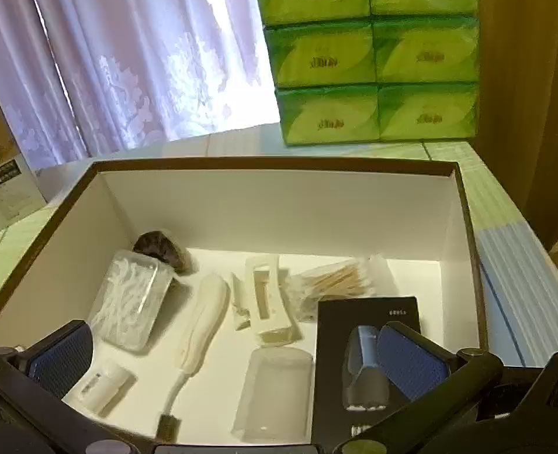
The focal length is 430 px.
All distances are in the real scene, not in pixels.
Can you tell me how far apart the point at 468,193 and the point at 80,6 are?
1.281m

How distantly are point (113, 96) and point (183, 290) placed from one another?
3.887 feet

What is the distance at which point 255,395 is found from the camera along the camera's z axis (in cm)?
33.2

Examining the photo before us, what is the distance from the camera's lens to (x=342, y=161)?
0.359 metres

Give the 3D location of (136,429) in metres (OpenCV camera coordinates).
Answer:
(-0.113, 0.167, 0.317)

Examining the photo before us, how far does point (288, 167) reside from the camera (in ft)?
1.220

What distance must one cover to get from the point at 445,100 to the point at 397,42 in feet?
0.329

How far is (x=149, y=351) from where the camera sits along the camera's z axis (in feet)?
1.240

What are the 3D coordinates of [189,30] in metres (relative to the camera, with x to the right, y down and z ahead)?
(-0.278, -0.639, 1.297)

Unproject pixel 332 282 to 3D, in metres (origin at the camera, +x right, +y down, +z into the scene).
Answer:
(0.048, 0.049, 0.386)

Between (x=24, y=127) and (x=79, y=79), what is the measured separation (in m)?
0.291

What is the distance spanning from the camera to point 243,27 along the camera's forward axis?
131.3 centimetres

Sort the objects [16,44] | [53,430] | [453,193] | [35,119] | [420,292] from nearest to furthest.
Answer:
[53,430] → [453,193] → [420,292] → [16,44] → [35,119]

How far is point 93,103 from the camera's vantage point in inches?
54.10

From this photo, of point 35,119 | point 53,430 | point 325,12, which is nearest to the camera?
point 53,430

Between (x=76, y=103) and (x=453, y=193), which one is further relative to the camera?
(x=76, y=103)

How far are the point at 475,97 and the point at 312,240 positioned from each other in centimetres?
29.7

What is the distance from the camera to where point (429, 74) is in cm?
50.0

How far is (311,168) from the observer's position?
14.48 inches

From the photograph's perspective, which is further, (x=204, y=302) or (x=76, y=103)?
(x=76, y=103)

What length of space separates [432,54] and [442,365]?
478 millimetres

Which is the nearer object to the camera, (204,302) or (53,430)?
(53,430)

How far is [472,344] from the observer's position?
24.2 centimetres
